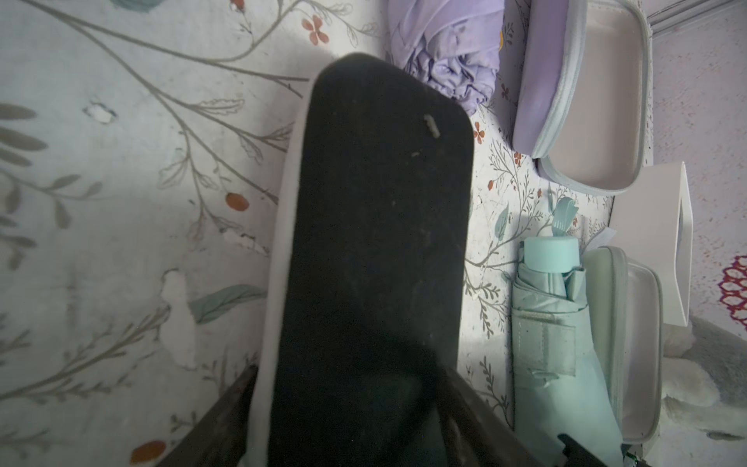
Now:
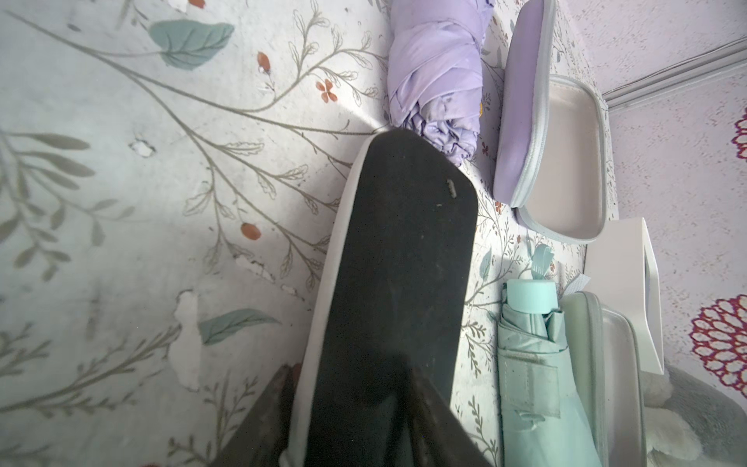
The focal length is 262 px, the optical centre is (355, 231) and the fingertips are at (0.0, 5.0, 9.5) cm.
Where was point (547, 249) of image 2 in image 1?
[570, 202]
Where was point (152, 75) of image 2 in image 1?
[100, 21]
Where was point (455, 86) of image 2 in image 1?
[469, 11]
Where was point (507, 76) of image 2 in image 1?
[534, 2]
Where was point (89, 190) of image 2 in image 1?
[44, 166]
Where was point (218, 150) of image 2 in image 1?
[190, 110]
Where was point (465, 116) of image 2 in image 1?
[482, 49]
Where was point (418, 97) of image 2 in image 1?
[424, 28]
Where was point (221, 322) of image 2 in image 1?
[214, 300]
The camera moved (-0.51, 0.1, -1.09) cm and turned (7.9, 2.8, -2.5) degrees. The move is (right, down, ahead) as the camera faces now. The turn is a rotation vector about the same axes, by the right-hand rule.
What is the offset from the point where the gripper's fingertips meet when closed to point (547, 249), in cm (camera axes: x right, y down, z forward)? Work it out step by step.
Same point in image 1: (570, 202)
Lens distortion: small
Corrected for the turn = (570, 202) rotated by (-7.9, -2.8, 2.5) degrees = (549, 247)
Shift in x = 549 - 547 = 2 px, too small to triangulate
Estimated depth ≈ 24.6 cm
Right of the camera ≈ 18.2 cm
Down from the camera ≈ 1.6 cm
From the fingertips = (right, down, depth) - fingertips = (18.2, 1.6, 24.6) - (0.0, 5.0, 9.5) = (18.2, -3.4, 15.1) cm
Between the fingers? no
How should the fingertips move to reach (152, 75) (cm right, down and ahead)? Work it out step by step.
Same point in image 1: (100, 21)
Lens distortion: small
Corrected for the turn = (100, 21) rotated by (-7.9, -2.8, 2.5) degrees = (109, 57)
Shift in x = 109 - 152 = -43 px
Pixels from centre = 109 - 355 = -246 px
Depth = (focal length · move right - pixels from centre · move ahead) / shift = (262 · (-0.51) - (-246) · (-1.09)) / (-43) = (-133.62 - 268.14) / (-43) = -401.76 / (-43) = 9.3 cm
Right of the camera ≈ -7.2 cm
Down from the camera ≈ -5.3 cm
From the fingertips = (right, down, depth) - fingertips = (-7.2, -5.3, 9.3) - (0.0, 5.0, 9.5) = (-7.2, -10.3, -0.2) cm
Between the fingers? no
